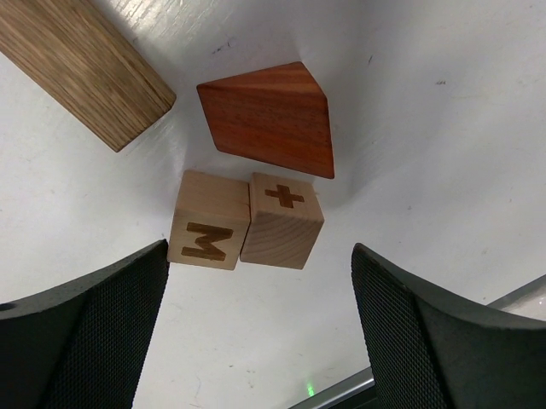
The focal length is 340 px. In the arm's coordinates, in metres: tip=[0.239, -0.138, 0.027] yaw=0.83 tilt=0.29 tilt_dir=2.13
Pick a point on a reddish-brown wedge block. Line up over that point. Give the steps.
Reddish-brown wedge block: at (271, 119)
Spot straight below the gripper: (258, 246)
Gap right in the picture ≈ 0.005 m
Gap up in the picture ≈ 0.060 m
Picture right, in the arm's axes = (cos(yaw), sin(yaw)) = (cos(0.83), sin(0.83)) = (0.675, 0.738)
Picture up, in the arm's axes = (-sin(yaw), cos(yaw)) = (-0.738, 0.675)
Move = gap right × picture right + gap up × picture up = 0.005 × (0.675, 0.738) + 0.060 × (-0.738, 0.675) = (-0.041, 0.044) m
Target = tip + move = (0.239, -0.138) + (-0.041, 0.044) = (0.198, -0.094) m
Length of the move = √((-0.041)² + 0.044²) = 0.060 m
Lined up before the move (within 0.02 m)? 0.060 ≥ 0.02, so no
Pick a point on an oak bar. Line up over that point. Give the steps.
Oak bar: at (82, 65)
Spot straight below the gripper: (258, 246)
Gap right in the picture ≈ -0.056 m
Gap up in the picture ≈ 0.076 m
Picture right, in the arm's axes = (cos(yaw), sin(yaw)) = (cos(0.83), sin(0.83)) = (0.675, 0.738)
Picture up, in the arm's axes = (-sin(yaw), cos(yaw)) = (-0.738, 0.675)
Move = gap right × picture right + gap up × picture up = -0.056 × (0.675, 0.738) + 0.076 × (-0.738, 0.675) = (-0.094, 0.010) m
Target = tip + move = (0.239, -0.138) + (-0.094, 0.010) = (0.145, -0.128) m
Length of the move = √((-0.094)² + 0.010²) = 0.095 m
Lined up before the move (within 0.02 m)? 0.095 ≥ 0.02, so no
